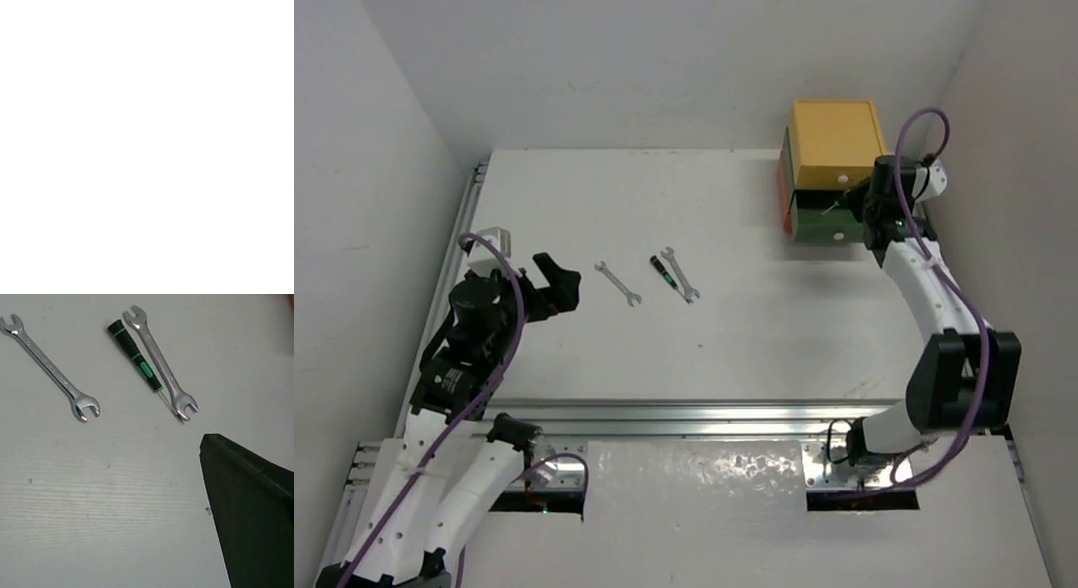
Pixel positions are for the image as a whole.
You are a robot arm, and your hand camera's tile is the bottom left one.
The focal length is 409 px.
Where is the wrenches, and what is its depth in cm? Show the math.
Position in the image: (49, 367)
Edge pixels: (10, 322), (86, 408)
Apparent size = sqrt((86 - 10)^2 + (408 - 322)^2) = 115 px
Real size ≈ 11.5 cm
Depth = focal length * real size / apparent size = 409 * 11.5 / 115 = 40.9 cm
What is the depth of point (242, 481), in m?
0.109
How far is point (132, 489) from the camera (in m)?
0.410
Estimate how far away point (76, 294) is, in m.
0.454
